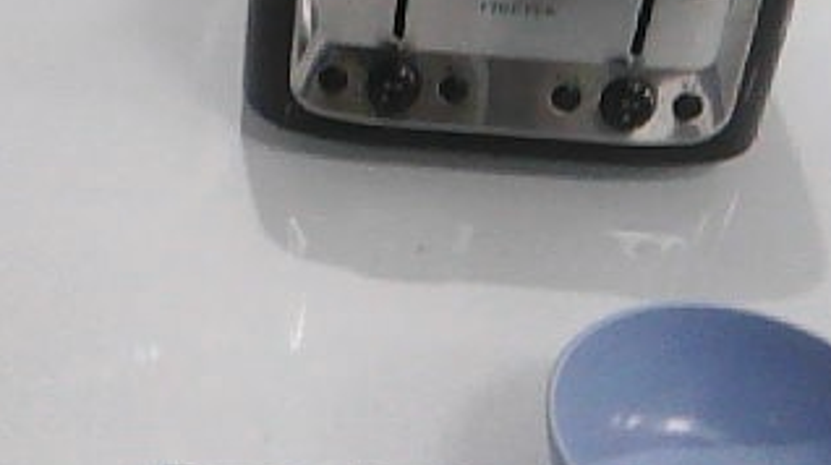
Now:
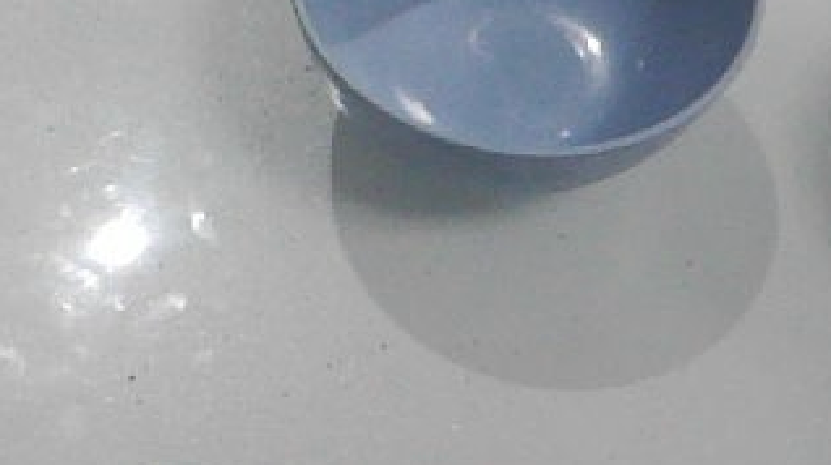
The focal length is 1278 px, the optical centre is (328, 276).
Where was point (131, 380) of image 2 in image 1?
out of view
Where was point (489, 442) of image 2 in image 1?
out of view
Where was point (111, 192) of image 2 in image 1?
out of view
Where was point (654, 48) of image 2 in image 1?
out of view
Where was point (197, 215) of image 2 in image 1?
out of view
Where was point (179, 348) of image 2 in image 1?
out of view
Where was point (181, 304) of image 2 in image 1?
out of view
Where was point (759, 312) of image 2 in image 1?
out of view
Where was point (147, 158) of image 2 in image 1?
out of view
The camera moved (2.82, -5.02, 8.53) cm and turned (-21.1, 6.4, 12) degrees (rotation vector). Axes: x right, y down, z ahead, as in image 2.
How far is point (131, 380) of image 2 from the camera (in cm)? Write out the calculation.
Same point in image 1: out of view, so can't triangulate
Depth by eye ≈ 36.1 cm
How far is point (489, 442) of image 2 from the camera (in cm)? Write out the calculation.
Same point in image 1: out of view, so can't triangulate
Depth by eye ≈ 35.4 cm
